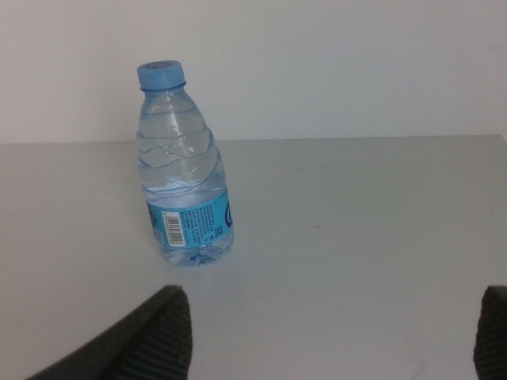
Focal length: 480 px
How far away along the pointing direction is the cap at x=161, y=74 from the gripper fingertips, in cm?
23.9 centimeters

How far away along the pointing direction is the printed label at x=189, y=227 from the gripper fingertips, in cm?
25.0 centimeters

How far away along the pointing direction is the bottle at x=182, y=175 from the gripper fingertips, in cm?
24.6 centimeters

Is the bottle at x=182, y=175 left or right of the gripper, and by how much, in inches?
4.1 inches to the left

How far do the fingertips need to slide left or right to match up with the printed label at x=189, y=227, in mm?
104 millimeters to the left

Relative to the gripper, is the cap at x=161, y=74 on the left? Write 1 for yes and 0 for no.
1

